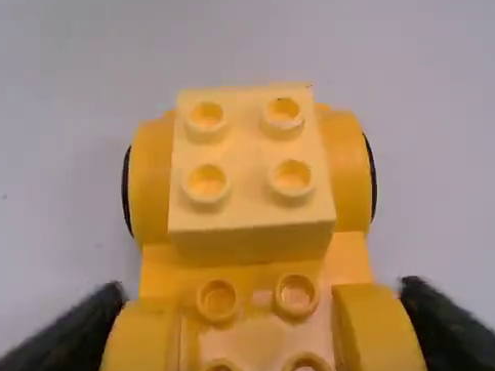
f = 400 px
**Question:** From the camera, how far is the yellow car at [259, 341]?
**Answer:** About 7.8 centimetres.

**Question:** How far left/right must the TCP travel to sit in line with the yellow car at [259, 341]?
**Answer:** 0.1 centimetres left.

